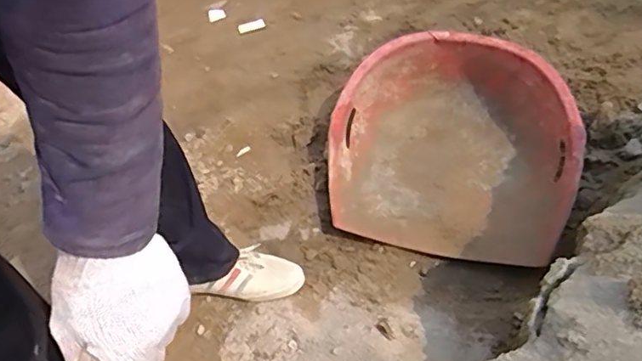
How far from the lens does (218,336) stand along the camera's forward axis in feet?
2.808

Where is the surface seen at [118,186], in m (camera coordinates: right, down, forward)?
(-0.127, 0.004, 0.350)

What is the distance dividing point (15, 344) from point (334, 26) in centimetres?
97.0

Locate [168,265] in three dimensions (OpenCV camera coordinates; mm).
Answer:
(-118, 66, 432)

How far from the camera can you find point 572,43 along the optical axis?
1.282m

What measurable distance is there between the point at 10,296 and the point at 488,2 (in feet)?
3.885

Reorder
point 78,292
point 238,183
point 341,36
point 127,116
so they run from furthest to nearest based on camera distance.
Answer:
point 341,36 > point 238,183 > point 78,292 > point 127,116

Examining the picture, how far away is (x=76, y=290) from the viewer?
0.386 m

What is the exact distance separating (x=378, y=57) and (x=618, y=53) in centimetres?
56.2

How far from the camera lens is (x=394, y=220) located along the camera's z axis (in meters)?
1.001

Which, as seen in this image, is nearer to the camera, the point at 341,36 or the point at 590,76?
the point at 590,76

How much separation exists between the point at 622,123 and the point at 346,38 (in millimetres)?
617

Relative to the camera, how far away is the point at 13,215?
1075 mm

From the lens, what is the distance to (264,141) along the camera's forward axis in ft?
3.749

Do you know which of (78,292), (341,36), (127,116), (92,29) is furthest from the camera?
(341,36)

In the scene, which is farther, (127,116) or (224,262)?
(224,262)

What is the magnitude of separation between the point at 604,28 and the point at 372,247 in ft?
2.492

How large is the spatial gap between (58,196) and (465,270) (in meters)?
0.731

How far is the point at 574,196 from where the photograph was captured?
92.9cm

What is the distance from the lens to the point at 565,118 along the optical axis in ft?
3.202

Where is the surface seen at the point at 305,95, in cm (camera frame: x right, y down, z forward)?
(-3.3, -18.5, 121.3)

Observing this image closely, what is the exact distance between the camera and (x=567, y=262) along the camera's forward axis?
63.3cm

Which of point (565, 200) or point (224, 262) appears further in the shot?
point (565, 200)
